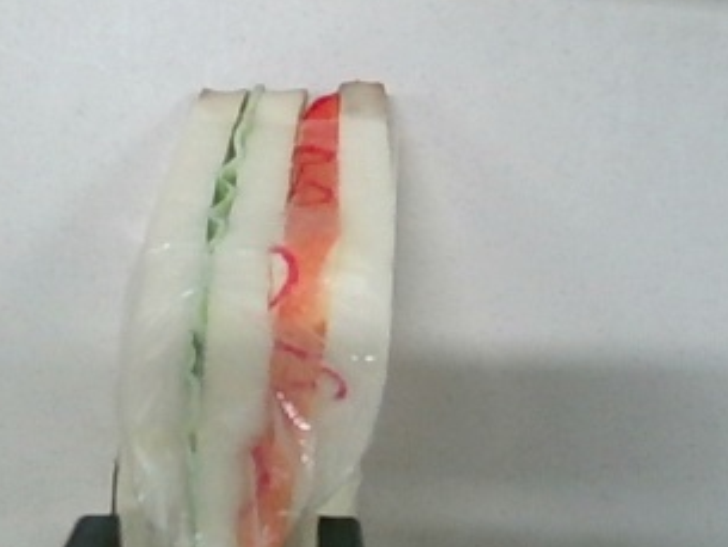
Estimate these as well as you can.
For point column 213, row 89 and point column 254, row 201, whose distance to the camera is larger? I'd go with point column 213, row 89.
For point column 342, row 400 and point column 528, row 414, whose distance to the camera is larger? I'd go with point column 528, row 414.
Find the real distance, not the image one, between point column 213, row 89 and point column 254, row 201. It comes to 5.2 centimeters.
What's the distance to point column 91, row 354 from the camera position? I'd say 22.6 centimeters.
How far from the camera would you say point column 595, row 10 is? I'd say 22.8 centimeters.
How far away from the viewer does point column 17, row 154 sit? Point column 17, row 154 sits about 22.2 centimeters away.
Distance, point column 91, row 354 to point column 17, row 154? It comes to 5.3 centimeters.
